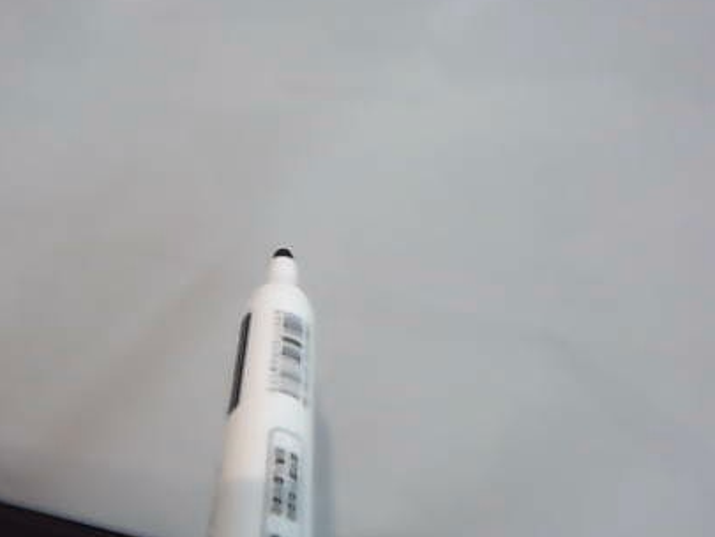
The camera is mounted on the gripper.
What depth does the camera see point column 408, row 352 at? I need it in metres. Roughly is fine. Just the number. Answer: 0.34
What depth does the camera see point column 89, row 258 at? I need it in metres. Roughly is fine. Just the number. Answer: 0.45
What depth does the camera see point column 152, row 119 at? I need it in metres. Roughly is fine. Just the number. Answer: 0.43
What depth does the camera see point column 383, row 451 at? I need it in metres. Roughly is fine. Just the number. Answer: 0.34
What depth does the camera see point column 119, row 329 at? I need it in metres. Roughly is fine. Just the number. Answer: 0.43
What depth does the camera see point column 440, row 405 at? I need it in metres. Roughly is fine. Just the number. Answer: 0.34
